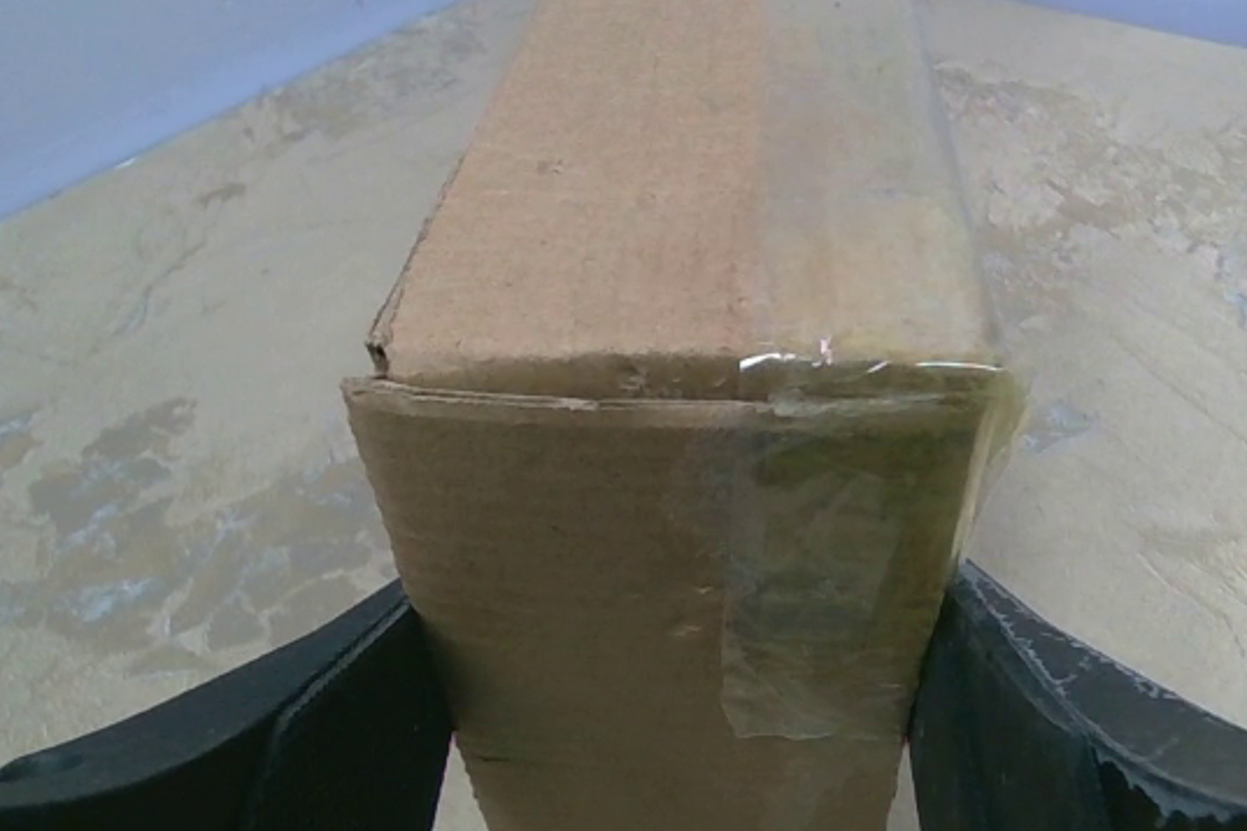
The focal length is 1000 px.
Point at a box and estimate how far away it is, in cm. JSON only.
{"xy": [682, 408], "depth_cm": 9.4}
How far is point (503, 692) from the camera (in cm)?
12.2
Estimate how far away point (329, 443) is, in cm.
34.2
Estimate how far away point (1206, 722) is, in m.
0.086
